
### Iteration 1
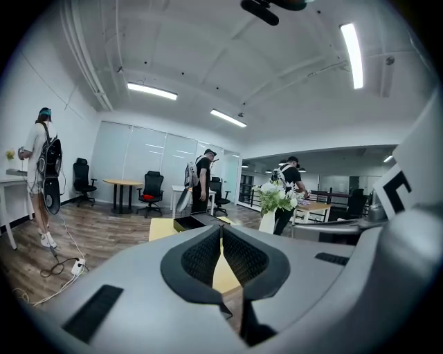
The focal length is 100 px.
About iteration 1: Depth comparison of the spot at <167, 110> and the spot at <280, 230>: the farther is the spot at <167, 110>.
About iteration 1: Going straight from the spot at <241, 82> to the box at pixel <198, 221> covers 3.42 m.

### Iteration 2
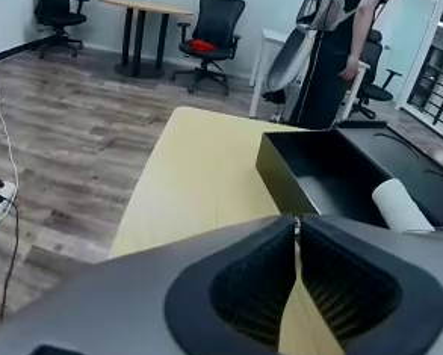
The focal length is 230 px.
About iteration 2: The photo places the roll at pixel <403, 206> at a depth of 0.17 m.
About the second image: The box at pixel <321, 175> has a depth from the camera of 0.31 m.
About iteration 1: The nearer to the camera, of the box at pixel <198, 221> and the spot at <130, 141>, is the box at pixel <198, 221>.
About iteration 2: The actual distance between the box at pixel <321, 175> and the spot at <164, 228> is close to 0.21 m.
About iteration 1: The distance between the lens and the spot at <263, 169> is 4.99 m.
